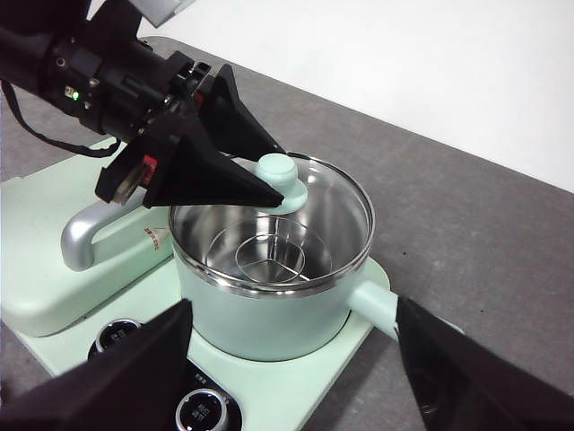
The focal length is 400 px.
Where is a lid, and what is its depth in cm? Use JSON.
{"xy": [256, 251], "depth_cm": 36.1}
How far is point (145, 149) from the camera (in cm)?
22.2
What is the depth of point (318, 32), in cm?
74.3
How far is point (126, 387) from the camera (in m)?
0.083
